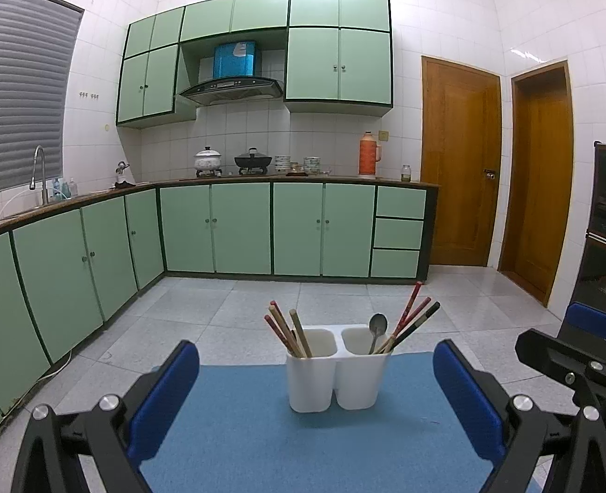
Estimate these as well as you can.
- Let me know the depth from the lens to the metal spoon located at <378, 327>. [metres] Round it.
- 0.41 m, roughly.
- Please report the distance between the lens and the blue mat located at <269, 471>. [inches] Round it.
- Estimated at 11 in.
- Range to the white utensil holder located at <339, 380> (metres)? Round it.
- The depth is 0.39 m.
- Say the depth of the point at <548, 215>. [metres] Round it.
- It's about 1.83 m away.
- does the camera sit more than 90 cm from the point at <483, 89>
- yes
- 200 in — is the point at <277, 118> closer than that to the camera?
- yes
